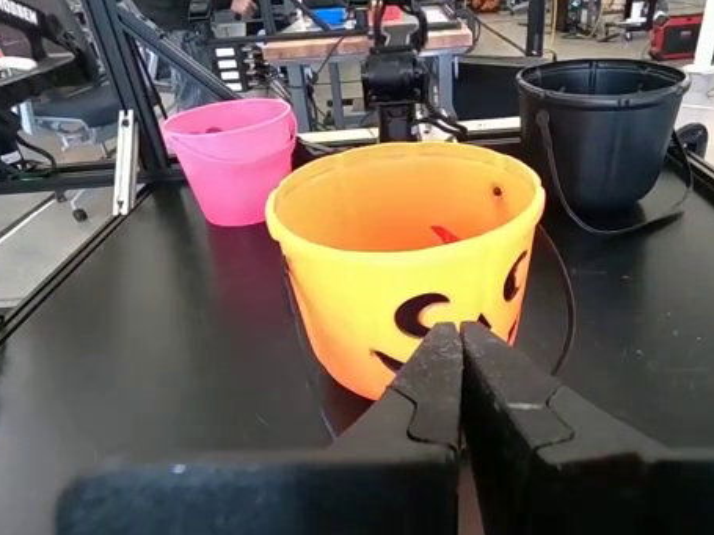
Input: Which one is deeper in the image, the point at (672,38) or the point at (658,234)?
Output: The point at (672,38) is the farther one.
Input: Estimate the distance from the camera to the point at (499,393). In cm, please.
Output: About 7.2 centimetres from the camera.
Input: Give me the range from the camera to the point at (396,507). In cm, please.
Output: Looks like 3.5 centimetres.
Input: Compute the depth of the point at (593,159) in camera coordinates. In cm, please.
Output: Approximately 48.5 centimetres.
